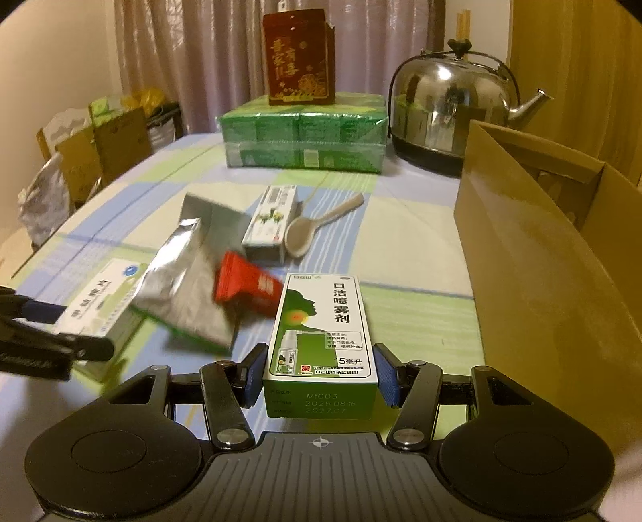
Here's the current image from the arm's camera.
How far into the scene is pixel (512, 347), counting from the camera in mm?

155

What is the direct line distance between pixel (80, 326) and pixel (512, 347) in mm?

321

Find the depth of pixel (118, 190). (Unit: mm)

453

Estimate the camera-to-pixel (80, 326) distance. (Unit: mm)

190

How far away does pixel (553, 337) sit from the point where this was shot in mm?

111

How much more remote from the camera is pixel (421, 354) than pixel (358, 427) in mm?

55

